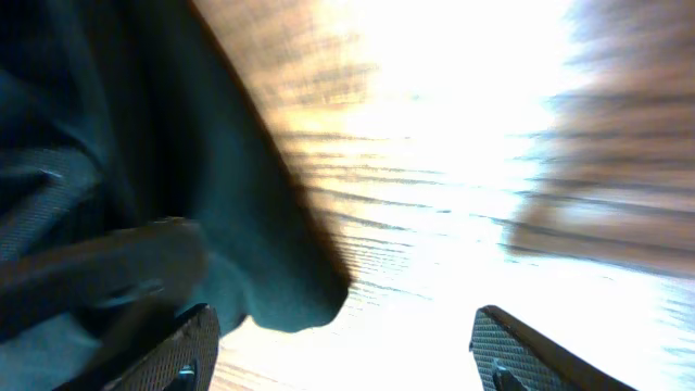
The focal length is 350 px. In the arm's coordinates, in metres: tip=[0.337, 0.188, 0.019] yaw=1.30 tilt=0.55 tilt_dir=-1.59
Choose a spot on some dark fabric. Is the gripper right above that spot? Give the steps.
Dark fabric: at (122, 91)
Spot straight below the gripper: (394, 254)
Gap right in the picture: about -0.088 m
Gap up in the picture: about 0.048 m
Picture right, in the arm's axes = (cos(yaw), sin(yaw)) = (cos(1.30), sin(1.30)) = (0.267, 0.964)
Picture up, in the arm's axes = (-sin(yaw), cos(yaw)) = (-0.964, 0.267)
Move = gap right * picture right + gap up * picture up = -0.088 * (0.267, 0.964) + 0.048 * (-0.964, 0.267) = (-0.070, -0.072) m
Target = tip + move = (0.337, 0.188) + (-0.070, -0.072) = (0.267, 0.116) m
Distance to move = sqrt((-0.070)^2 + (-0.072)^2) = 0.100 m
Lined up (within 0.02 m)? 0.100 >= 0.02, so no
